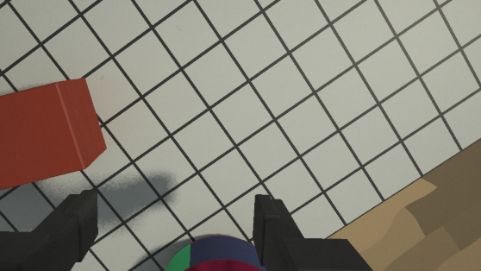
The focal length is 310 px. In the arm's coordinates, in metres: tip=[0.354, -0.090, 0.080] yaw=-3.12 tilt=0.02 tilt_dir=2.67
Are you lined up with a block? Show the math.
Block: at (13, 141)
Spot straight below the gripper: (182, 169)
Error right in the image ≈ -0.086 m
Error up in the image ≈ 0.029 m
Image right, in the arm's axes = (cos(yaw), sin(yaw)) = (cos(-3.12), sin(-3.12)) = (-1.000, -0.022)
Image up, in the arm's axes = (-sin(yaw), cos(yaw)) = (0.022, -1.000)
Move = error right · image right + error up · image up = -0.086 · (-1.000, -0.022) + 0.029 · (0.022, -1.000) = (0.087, -0.027) m
Goal = tip + move = (0.354, -0.090) + (0.087, -0.027) = (0.441, -0.117) m
Distance to move = √(0.087² + (-0.027)²) = 0.091 m
Lined up (within 0.02 m)? 0.091 ≥ 0.02, so no
